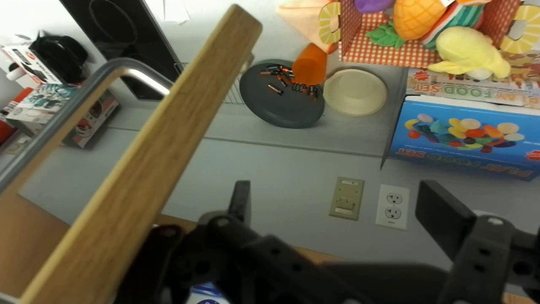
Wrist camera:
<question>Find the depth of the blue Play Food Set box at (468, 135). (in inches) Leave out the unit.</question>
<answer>23.4</answer>
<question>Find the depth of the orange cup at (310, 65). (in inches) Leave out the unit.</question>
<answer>28.4</answer>
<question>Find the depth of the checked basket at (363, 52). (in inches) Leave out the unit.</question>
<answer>24.8</answer>
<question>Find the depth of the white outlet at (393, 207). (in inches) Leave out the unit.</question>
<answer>30.1</answer>
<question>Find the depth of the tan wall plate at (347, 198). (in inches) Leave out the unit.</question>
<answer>31.9</answer>
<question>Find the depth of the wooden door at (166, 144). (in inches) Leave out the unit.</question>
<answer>4.1</answer>
